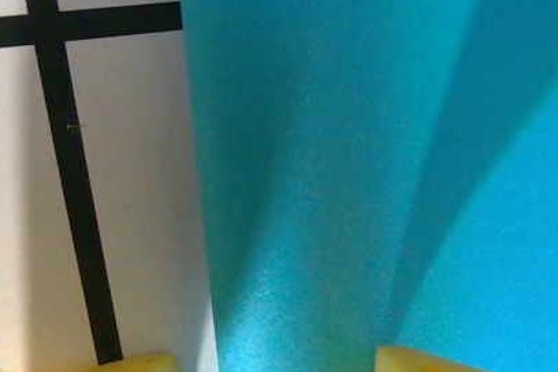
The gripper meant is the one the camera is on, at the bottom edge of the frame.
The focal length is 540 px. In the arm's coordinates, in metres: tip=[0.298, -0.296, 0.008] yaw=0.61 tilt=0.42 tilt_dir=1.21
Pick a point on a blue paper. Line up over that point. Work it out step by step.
Blue paper: pixel (415, 30)
Going straight down, the gripper lands at: (269, 371)
Offset right in the picture ≈ 0.023 m
Offset up in the picture ≈ 0.058 m
Picture right, in the arm's axes = (cos(yaw), sin(yaw)) = (cos(0.61), sin(0.61)) = (0.820, 0.573)
Picture up, in the arm's axes = (-sin(yaw), cos(yaw)) = (-0.573, 0.820)
Move = offset right × picture right + offset up × picture up = 0.023 × (0.820, 0.573) + 0.058 × (-0.573, 0.820) = (-0.014, 0.061) m
Goal = tip + move = (0.298, -0.296) + (-0.014, 0.061) = (0.284, -0.235) m
Length of the move = √((-0.014)² + 0.061²) = 0.063 m
Lined up before moving (within 0.02 m)? 0.063 ≥ 0.02, so no
